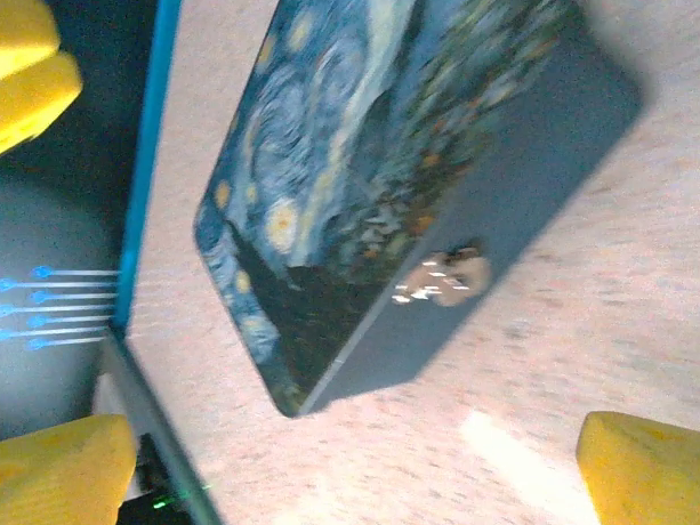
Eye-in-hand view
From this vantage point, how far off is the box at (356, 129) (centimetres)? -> Approx. 15.3cm.
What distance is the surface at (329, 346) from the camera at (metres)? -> Approx. 0.161m.
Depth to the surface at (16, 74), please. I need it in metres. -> Approx. 0.175m.
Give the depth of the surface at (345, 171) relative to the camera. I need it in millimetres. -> Approx. 156mm.
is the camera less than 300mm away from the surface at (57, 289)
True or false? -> False.
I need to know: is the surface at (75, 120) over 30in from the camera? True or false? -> False.
